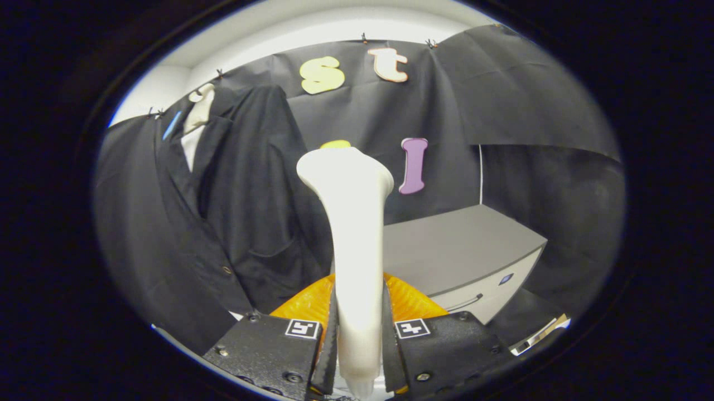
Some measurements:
From the lens, the surface at x=430, y=162 is about fifty-nine centimetres away.
The surface at x=467, y=153 is at a depth of fifty-eight centimetres.
Of the surface at x=392, y=133 and the surface at x=416, y=317, the one with the larger depth is the surface at x=392, y=133.
The depth of the surface at x=443, y=148 is fifty-seven centimetres.
The Euclidean distance from the surface at x=485, y=274 to the surface at x=467, y=153 measures fifty centimetres.
Depth comparison of the surface at x=485, y=274 and the surface at x=442, y=109: the farther is the surface at x=442, y=109.
